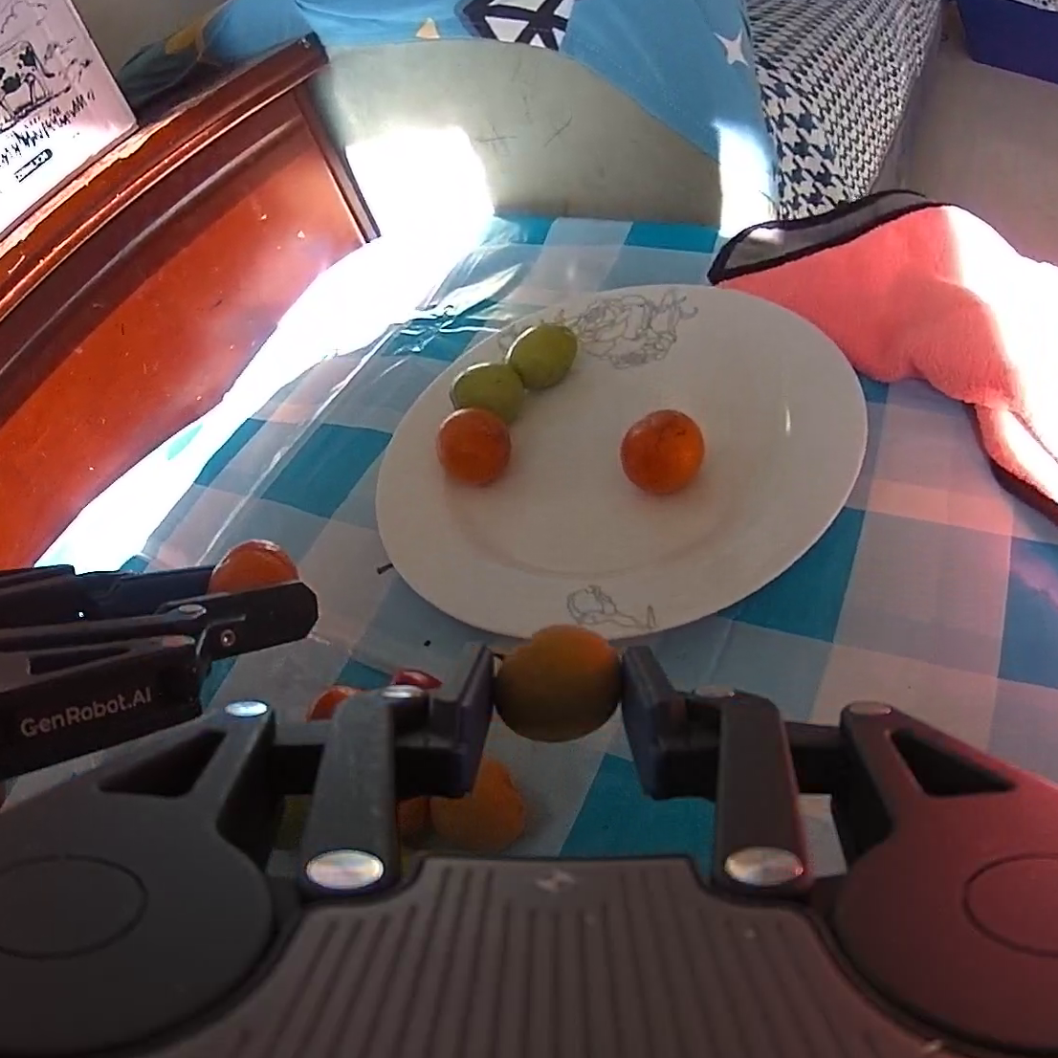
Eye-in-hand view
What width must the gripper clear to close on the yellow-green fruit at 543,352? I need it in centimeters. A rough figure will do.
about 3 centimeters
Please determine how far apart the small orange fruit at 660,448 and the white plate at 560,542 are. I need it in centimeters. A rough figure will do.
about 5 centimeters
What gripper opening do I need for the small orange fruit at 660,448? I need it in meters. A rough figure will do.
about 0.03 meters
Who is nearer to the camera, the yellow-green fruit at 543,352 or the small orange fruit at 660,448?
the small orange fruit
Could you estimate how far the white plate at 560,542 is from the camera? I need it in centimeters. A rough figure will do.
about 27 centimeters
